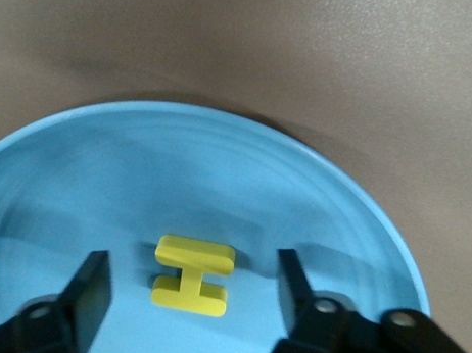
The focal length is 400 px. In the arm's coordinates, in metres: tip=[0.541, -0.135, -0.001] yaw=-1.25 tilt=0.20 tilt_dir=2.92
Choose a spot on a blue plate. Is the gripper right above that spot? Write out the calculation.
Blue plate: pixel (95, 170)
Spot straight below the gripper: (193, 263)
Error right in the image ≈ -0.037 m
Error up in the image ≈ 0.042 m
Image right, in the arm's axes = (cos(yaw), sin(yaw)) = (cos(-1.25), sin(-1.25)) = (0.315, -0.949)
Image up, in the arm's axes = (-sin(yaw), cos(yaw)) = (0.949, 0.315)
Move = error right * image right + error up * image up = -0.037 * (0.315, -0.949) + 0.042 * (0.949, 0.315) = (0.028, 0.048) m
New position = tip + move = (0.541, -0.135) + (0.028, 0.048) = (0.569, -0.087) m
Length of the move = sqrt(0.028^2 + 0.048^2) = 0.056 m
Lined up (within 0.02 m)? 0.056 >= 0.02, so no
